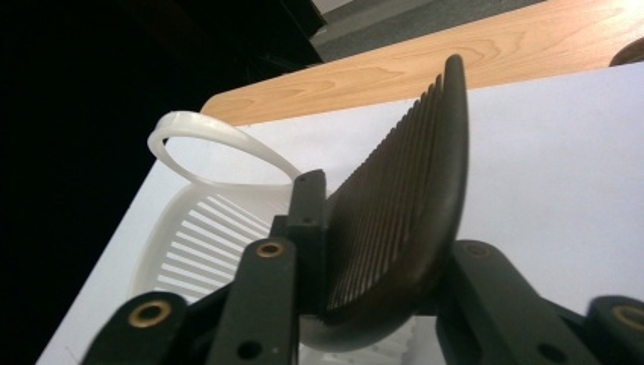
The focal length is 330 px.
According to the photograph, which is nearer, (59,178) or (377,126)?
(377,126)

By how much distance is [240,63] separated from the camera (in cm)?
141.8

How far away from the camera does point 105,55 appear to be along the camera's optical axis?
1.071 metres

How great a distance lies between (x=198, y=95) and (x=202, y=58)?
0.151 meters

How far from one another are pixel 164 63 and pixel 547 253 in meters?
1.374

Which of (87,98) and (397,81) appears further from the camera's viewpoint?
(87,98)

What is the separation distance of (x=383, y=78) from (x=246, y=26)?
116.3 cm

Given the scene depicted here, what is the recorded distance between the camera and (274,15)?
1.231m

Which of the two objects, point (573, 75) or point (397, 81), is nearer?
point (573, 75)

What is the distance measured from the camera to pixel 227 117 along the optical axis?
0.483 meters

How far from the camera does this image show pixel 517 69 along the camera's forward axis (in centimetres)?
23.9

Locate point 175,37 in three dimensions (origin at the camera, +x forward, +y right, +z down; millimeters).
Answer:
(1264, -560, -562)

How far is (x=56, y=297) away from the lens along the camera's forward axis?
965mm

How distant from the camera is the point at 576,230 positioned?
154mm

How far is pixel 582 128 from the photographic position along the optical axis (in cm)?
17.4

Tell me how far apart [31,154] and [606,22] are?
1.224m

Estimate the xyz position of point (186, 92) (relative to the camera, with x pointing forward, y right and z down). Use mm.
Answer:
(1310, -536, -363)
